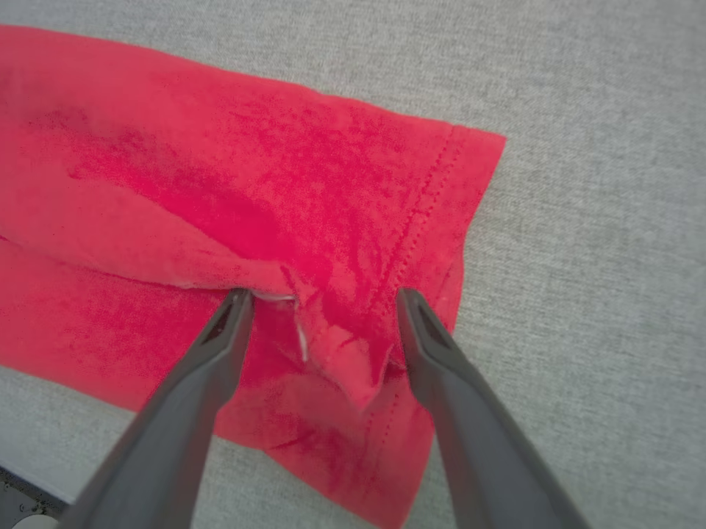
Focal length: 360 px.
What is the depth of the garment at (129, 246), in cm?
14.7
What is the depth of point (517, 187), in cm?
12.5
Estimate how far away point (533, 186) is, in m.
0.12
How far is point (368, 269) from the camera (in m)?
0.12
